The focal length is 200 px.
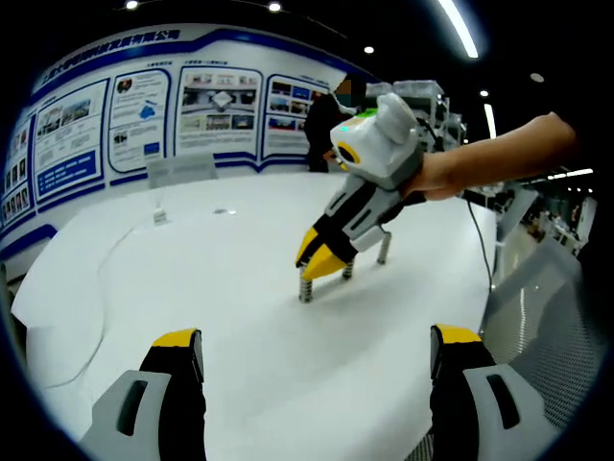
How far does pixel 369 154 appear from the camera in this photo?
0.156m

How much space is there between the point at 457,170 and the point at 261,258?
1.006 ft

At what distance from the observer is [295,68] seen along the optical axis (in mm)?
1973

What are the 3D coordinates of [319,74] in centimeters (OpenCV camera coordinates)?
(9.9, -227.2, 220.5)

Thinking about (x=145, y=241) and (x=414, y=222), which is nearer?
(x=145, y=241)

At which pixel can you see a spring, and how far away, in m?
(305, 289), 0.236 m

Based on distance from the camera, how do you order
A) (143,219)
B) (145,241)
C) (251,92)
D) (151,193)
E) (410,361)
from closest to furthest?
(410,361) < (145,241) < (143,219) < (151,193) < (251,92)

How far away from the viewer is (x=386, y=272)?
32.2cm

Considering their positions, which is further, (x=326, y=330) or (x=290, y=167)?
(x=290, y=167)

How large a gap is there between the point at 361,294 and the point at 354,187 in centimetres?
14.4

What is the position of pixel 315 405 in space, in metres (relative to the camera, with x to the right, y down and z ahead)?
(0.002, 0.141, 0.126)

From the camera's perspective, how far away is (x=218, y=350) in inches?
6.47

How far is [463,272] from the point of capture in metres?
0.328

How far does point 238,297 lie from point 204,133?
7.060 feet

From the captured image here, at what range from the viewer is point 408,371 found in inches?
6.10

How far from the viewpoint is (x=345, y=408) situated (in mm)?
123

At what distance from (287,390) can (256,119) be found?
248.0cm

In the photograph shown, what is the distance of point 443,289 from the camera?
279 mm
